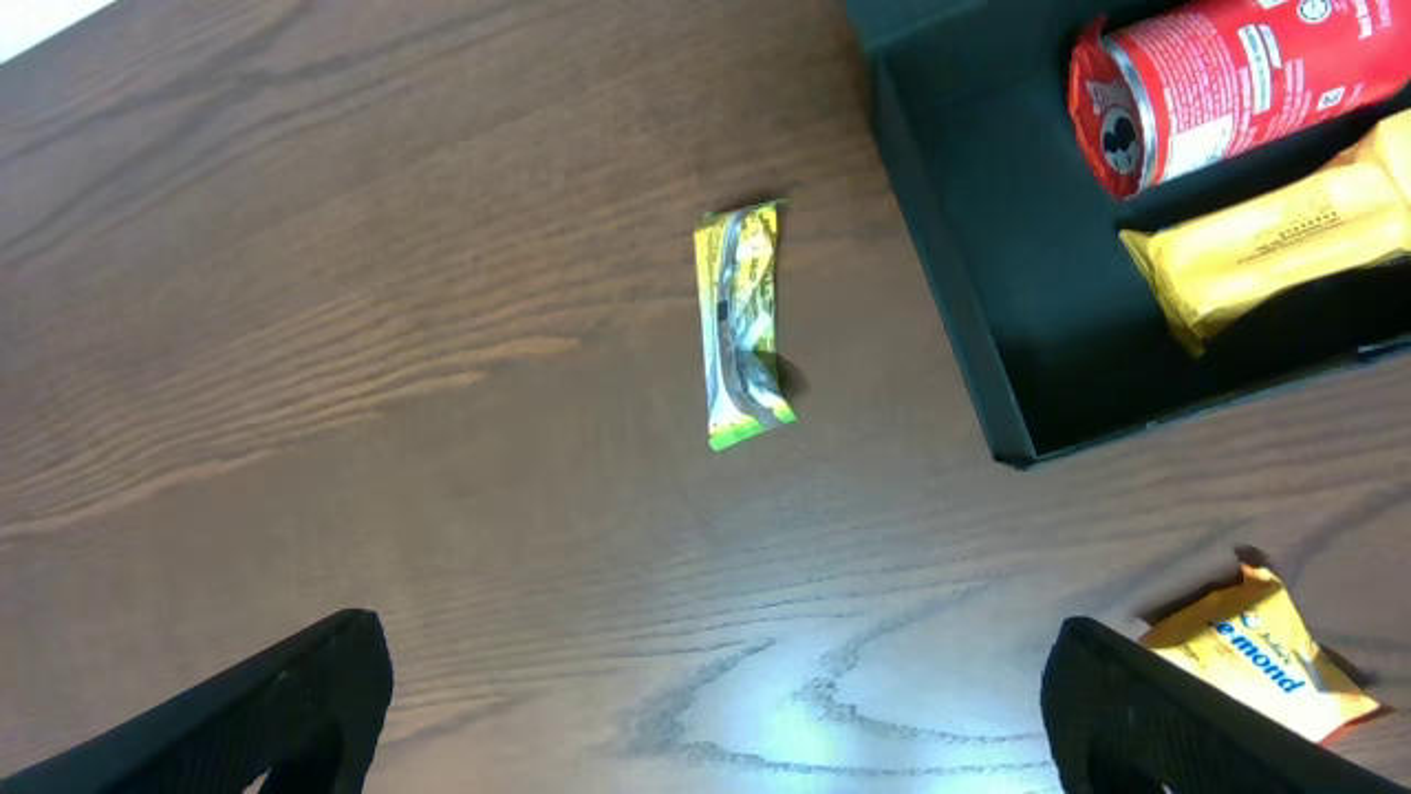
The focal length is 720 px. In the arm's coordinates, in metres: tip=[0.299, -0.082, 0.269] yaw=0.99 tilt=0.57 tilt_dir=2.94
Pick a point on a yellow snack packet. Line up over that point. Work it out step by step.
Yellow snack packet: pixel (1237, 638)
Where the gripper would land: (834, 503)
Gap right in the picture ≈ 0.170 m
Gap up in the picture ≈ -0.049 m
Picture right, in the arm's axes = (cos(yaw), sin(yaw)) = (cos(0.99), sin(0.99)) = (0.549, 0.836)
Picture up, in the arm's axes = (-sin(yaw), cos(yaw)) = (-0.836, 0.549)
Move = gap right × picture right + gap up × picture up = 0.170 × (0.549, 0.836) + (-0.049) × (-0.836, 0.549) = (0.134, 0.115) m
Target = tip + move = (0.299, -0.082) + (0.134, 0.115) = (0.433, 0.033) m
Distance to move = √(0.134² + 0.115²) = 0.177 m
Lined up before the move (within 0.02 m)? 0.177 ≥ 0.02, so no
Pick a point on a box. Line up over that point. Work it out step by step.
Box: pixel (1081, 371)
Where the gripper would land: (834, 503)
Gap right in the picture ≈ 0.116 m
Gap up in the picture ≈ 0.065 m
Picture right, in the arm's axes = (cos(yaw), sin(yaw)) = (cos(0.99), sin(0.99)) = (0.549, 0.836)
Picture up, in the arm's axes = (-sin(yaw), cos(yaw)) = (-0.836, 0.549)
Move = gap right × picture right + gap up × picture up = 0.116 × (0.549, 0.836) + 0.065 × (-0.836, 0.549) = (0.009, 0.133) m
Target = tip + move = (0.299, -0.082) + (0.009, 0.133) = (0.308, 0.051) m
Distance to move = √(0.009² + 0.133²) = 0.133 m
Lined up before the move (within 0.02 m)? 0.133 ≥ 0.02, so no
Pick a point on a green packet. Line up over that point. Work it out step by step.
Green packet: pixel (737, 234)
Where the gripper would land: (834, 503)
Gap right in the picture ≈ -0.045 m
Gap up in the picture ≈ 0.132 m
Picture right, in the arm's axes = (cos(yaw), sin(yaw)) = (cos(0.99), sin(0.99)) = (0.549, 0.836)
Picture up, in the arm's axes = (-sin(yaw), cos(yaw)) = (-0.836, 0.549)
Move = gap right × picture right + gap up × picture up = -0.045 × (0.549, 0.836) + 0.132 × (-0.836, 0.549) = (-0.135, 0.035) m
Target = tip + move = (0.299, -0.082) + (-0.135, 0.035) = (0.164, -0.047) m
Distance to move = √((-0.135)² + 0.035²) = 0.139 m
Lined up before the move (within 0.02 m)? 0.139 ≥ 0.02, so no
